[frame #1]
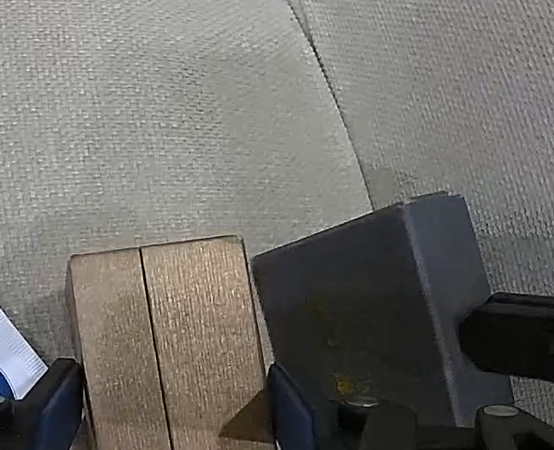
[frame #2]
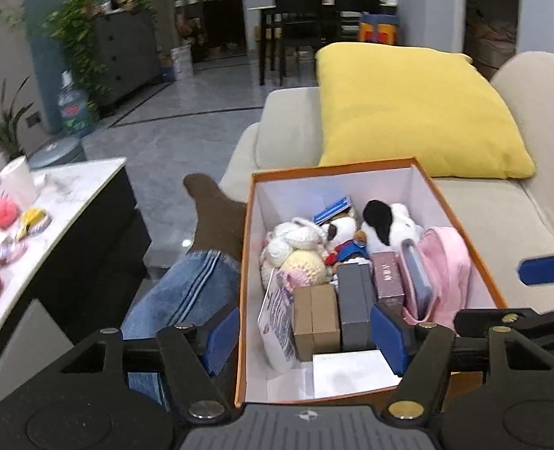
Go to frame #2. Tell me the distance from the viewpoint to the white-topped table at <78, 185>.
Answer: 80.9 cm, roughly.
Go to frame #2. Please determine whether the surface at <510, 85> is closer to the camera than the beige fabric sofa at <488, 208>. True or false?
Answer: False
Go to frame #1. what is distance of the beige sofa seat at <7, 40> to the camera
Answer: I'd estimate 22.9 cm.
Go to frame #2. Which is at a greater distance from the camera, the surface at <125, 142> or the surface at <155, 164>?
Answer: The surface at <125, 142>, by depth.
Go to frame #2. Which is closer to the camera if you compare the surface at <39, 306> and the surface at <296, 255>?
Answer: The surface at <296, 255> is the nearer one.
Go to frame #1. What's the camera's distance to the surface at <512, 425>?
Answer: Close to 9.4 cm.
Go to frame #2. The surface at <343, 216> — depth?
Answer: I'd estimate 42.2 cm.
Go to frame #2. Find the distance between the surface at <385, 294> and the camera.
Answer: The camera is 28.8 cm from the surface at <385, 294>.
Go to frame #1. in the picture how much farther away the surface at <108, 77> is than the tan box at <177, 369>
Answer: The surface at <108, 77> is farther by 10.7 cm.
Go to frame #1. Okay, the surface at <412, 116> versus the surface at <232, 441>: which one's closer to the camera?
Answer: It looks like the surface at <232, 441> is nearer.
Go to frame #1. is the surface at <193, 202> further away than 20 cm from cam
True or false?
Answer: True
